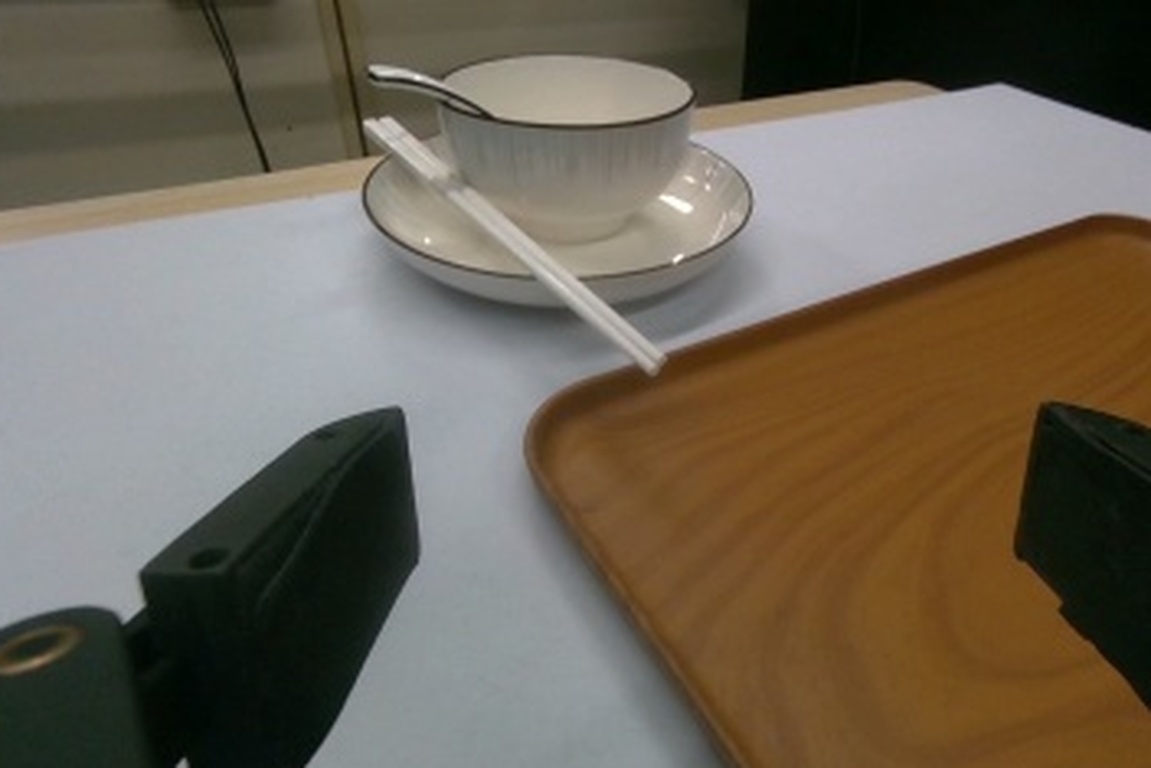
Width-wise, the bowl @ (573, 155) comes in at 10 cm.
The spoon @ (390, 76) lies at a distance from the bowl @ (573, 155) of about 8 cm.
The estimated depth of the spoon @ (390, 76) from the camera is 27 cm.
Given the bowl @ (573, 155) and the white chopstick @ (384, 129), the farther one from the lens is the white chopstick.
